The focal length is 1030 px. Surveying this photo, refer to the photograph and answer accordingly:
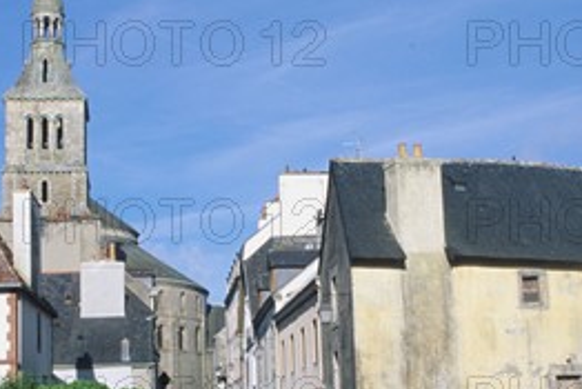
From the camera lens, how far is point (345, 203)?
2932cm

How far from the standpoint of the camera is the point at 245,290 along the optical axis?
53.7 metres

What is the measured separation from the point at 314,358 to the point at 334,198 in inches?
264

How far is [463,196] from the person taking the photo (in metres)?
30.4

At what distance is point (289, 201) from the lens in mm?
49742

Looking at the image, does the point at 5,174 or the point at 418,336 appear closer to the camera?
the point at 418,336

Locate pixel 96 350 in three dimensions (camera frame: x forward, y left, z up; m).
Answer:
(47.99, 9.22, -7.36)

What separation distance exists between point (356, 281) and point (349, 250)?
85cm

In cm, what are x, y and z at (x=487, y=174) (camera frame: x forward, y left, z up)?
(3150, -591, 57)

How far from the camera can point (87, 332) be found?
4915cm

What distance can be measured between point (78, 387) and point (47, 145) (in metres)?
53.0

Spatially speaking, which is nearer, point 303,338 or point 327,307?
point 327,307

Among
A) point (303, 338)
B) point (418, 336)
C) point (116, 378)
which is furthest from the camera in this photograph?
point (116, 378)

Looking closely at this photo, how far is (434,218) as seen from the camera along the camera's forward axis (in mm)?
28731

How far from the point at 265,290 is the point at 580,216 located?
19723 mm

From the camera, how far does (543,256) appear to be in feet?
94.7

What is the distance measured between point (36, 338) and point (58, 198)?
37456 millimetres

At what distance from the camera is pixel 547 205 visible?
103 feet

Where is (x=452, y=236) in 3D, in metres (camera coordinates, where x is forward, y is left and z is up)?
(28.81, -4.46, -1.19)

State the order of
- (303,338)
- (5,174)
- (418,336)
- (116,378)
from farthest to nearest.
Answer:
(5,174), (116,378), (303,338), (418,336)

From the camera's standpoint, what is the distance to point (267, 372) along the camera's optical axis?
1795 inches

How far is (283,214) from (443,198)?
20686mm

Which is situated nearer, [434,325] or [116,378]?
[434,325]
